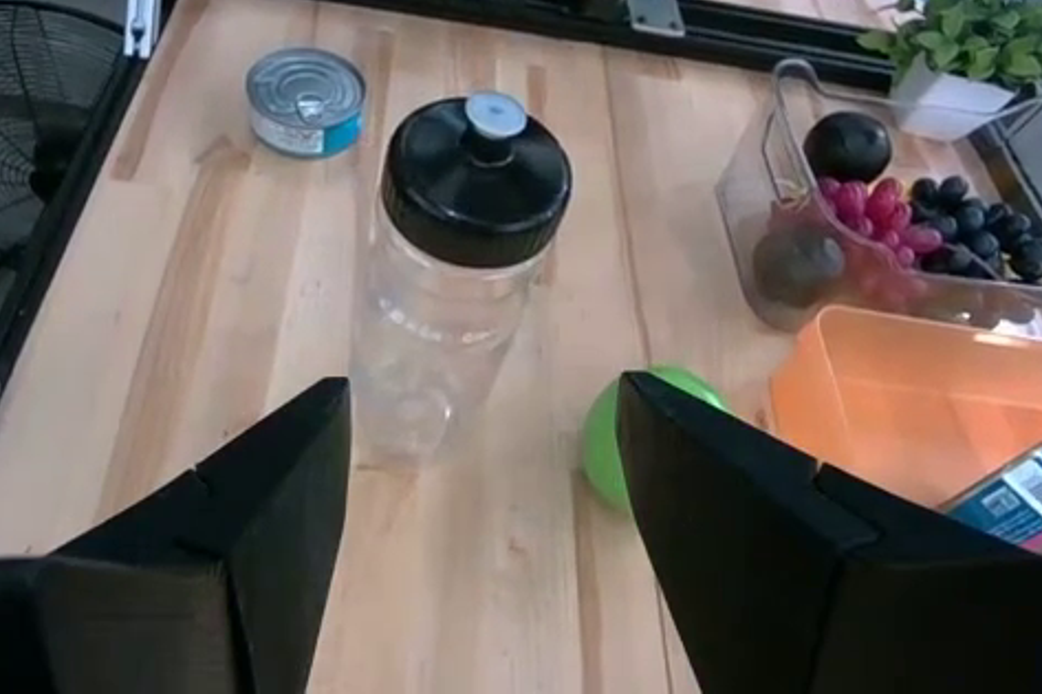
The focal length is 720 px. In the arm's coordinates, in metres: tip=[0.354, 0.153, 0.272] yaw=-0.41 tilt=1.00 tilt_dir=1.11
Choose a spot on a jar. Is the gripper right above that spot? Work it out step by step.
Jar: at (470, 278)
Where the gripper would land: (405, 688)
Offset right in the picture ≈ 0.010 m
Offset up in the picture ≈ 0.107 m
Picture right, in the arm's axes = (cos(yaw), sin(yaw)) = (cos(-0.41), sin(-0.41)) = (0.917, -0.399)
Picture up, in the arm's axes = (-sin(yaw), cos(yaw)) = (0.399, 0.917)
Move = offset right × picture right + offset up × picture up = 0.010 × (0.917, -0.399) + 0.107 × (0.399, 0.917) = (0.052, 0.094) m
Goal = tip + move = (0.354, 0.153) + (0.052, 0.094) = (0.406, 0.247) m
Distance to move = √(0.052² + 0.094²) = 0.107 m
Lined up (within 0.02 m)? 0.107 ≥ 0.02, so no
